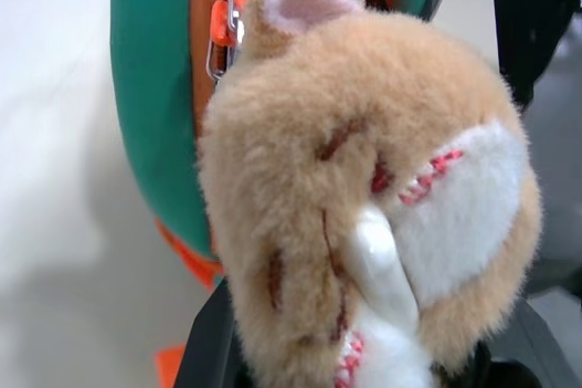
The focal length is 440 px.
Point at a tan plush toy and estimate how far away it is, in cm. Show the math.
Position in the image: (369, 185)
Endpoints: (210, 215), (540, 215)
Size in pixels = 540 − 210 = 330 px
Physical size ≈ 4.7 cm
Distance from the camera = focal length × physical size / size in pixels = 440 × 4.7 / 330 = 6.3 cm
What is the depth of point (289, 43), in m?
0.06
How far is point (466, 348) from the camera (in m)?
0.06
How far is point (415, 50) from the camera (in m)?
0.06
